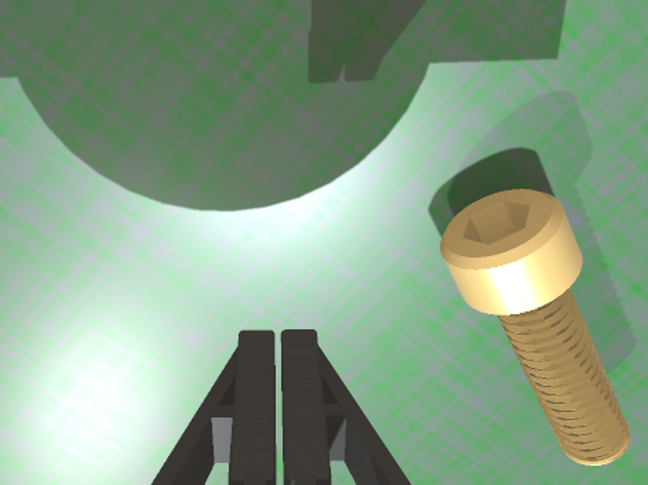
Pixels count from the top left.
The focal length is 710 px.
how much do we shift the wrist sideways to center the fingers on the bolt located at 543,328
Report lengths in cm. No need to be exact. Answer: 5 centimeters right
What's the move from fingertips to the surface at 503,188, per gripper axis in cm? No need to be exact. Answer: 5 centimeters right, then 1 centimeter up, then 4 centimeters forward
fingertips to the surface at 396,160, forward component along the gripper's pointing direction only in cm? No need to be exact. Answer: ~4 centimeters
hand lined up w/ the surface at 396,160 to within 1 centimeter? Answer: nope
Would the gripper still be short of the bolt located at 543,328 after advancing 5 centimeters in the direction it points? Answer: nope
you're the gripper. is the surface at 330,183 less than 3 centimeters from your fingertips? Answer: nope
